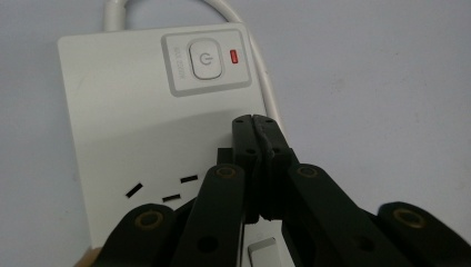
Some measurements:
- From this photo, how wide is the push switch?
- roughly 0.5 inches
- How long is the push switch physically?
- roughly 0.7 inches
